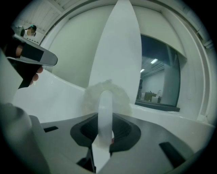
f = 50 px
Tell me the distance from the viewpoint to the surface at (99, 63).
Answer:
~21.7 centimeters
Which one is more distant from the lens: the surface at (90, 49) or the surface at (100, 124)?
Answer:
the surface at (90, 49)
Can you tell if the surface at (65, 69) is closer to the camera than the surface at (94, 63)?
Answer:
no
Tell me if the surface at (95, 76) is nearer to the camera than 15 centimeters.
Answer:
no
